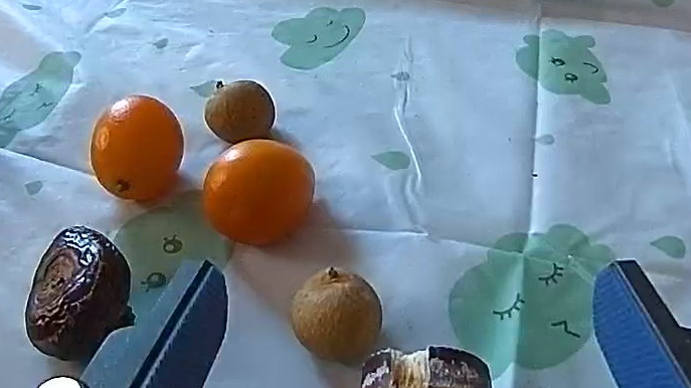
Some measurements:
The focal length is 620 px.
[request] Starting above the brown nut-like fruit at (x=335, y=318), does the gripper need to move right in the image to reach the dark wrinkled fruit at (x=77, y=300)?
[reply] no
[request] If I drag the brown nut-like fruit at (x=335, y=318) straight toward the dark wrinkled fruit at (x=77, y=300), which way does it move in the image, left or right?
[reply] left
